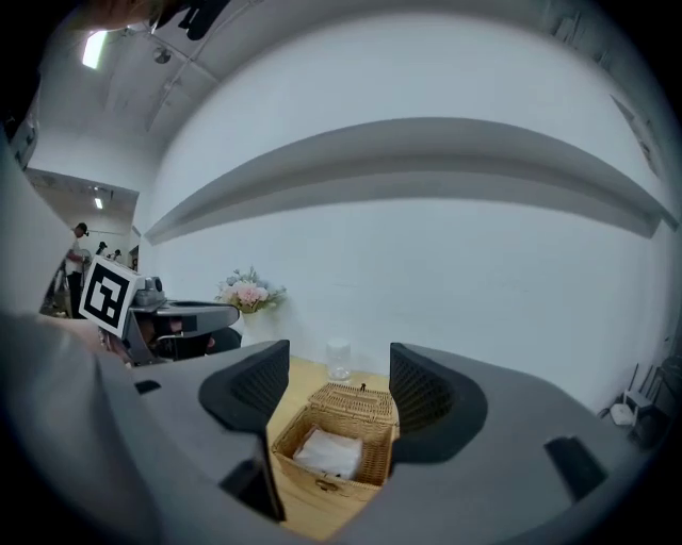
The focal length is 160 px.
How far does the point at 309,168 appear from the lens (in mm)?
560

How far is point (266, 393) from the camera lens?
0.210 ft

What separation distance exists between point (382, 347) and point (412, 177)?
0.555 m

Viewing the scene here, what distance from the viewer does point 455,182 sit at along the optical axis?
405 mm

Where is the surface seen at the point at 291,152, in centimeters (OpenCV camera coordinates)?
(-16.6, -38.4, 45.7)

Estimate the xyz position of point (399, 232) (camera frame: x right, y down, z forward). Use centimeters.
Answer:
(17.6, -10.7, 46.6)

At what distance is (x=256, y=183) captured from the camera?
25.48 inches

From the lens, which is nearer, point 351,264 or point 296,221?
point 351,264

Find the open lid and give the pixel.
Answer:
(355,402)

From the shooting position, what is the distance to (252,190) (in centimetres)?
69.3

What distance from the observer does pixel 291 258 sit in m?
0.594

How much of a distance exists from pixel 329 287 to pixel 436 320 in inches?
13.83

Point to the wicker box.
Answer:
(330, 452)

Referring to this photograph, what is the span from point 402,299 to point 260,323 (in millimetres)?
587

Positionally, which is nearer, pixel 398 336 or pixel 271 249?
pixel 398 336

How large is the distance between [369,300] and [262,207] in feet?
1.986

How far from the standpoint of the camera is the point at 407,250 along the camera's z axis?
1.499 feet

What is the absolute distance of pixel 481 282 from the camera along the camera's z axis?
38.0cm

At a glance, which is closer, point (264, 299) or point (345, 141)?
point (345, 141)
